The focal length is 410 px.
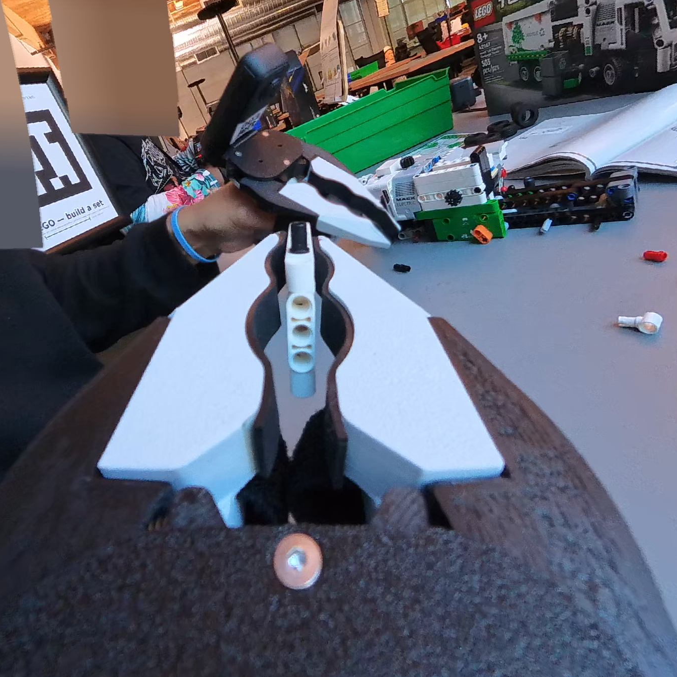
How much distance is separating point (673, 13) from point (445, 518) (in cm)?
65.4

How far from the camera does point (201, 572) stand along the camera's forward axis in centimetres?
5.2

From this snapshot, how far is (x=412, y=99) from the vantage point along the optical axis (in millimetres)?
664

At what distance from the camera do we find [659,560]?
0.143 metres

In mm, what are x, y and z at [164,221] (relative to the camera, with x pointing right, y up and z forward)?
(-176, 121, 381)

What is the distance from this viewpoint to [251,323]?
0.303 ft

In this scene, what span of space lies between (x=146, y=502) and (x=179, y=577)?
14mm

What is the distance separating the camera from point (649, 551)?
0.477 feet

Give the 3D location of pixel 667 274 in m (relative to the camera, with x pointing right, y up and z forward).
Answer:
(0.179, 0.039, 0.237)

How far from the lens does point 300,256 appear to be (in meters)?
0.115

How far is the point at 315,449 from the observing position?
0.214 metres

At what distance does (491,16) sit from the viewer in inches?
23.02

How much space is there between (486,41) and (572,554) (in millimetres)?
784

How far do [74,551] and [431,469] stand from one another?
0.170 feet

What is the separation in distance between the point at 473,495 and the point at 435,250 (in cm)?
31.3

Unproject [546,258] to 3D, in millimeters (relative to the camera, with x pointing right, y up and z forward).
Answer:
(142, 59, 288)

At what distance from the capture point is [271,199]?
0.315 metres
